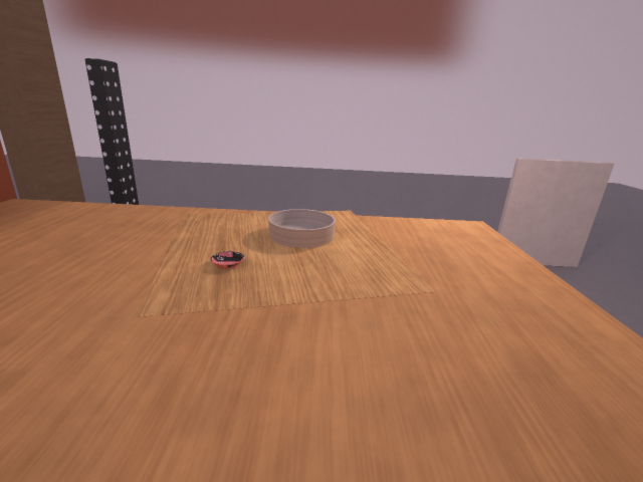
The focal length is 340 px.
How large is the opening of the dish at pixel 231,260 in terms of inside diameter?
Roughly 5 centimetres
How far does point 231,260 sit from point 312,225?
Roughly 22 centimetres
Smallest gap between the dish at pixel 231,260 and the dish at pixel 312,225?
Roughly 9 centimetres
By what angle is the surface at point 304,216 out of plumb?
Roughly 2°
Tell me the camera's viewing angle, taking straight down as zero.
Roughly 68°
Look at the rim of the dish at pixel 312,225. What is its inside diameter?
Roughly 12 centimetres
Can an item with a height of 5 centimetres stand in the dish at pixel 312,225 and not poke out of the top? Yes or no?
No
